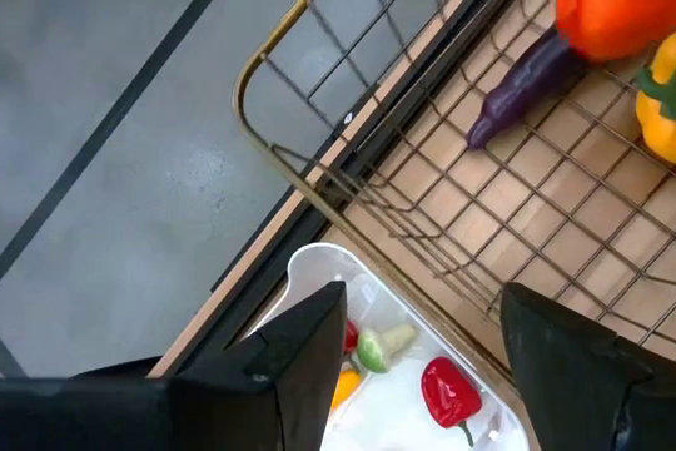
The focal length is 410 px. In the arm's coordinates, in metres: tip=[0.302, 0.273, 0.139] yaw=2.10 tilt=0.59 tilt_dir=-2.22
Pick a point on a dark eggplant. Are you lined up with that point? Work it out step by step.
Dark eggplant: pixel (525, 82)
Spot straight below the gripper: (464, 304)
Offset right in the picture ≈ 0.039 m
Offset up in the picture ≈ 0.123 m
Picture right, in the arm's axes = (cos(yaw), sin(yaw)) = (cos(2.10), sin(2.10)) = (-0.505, 0.863)
Picture up, in the arm's axes = (-sin(yaw), cos(yaw)) = (-0.863, -0.505)
Move = offset right × picture right + offset up × picture up = 0.039 × (-0.505, 0.863) + 0.123 × (-0.863, -0.505) = (-0.126, -0.028) m
Goal = tip + move = (0.302, 0.273) + (-0.126, -0.028) = (0.176, 0.245) m
Length of the move = √((-0.126)² + (-0.028)²) = 0.129 m
Lined up (within 0.02 m)? 0.129 ≥ 0.02, so no
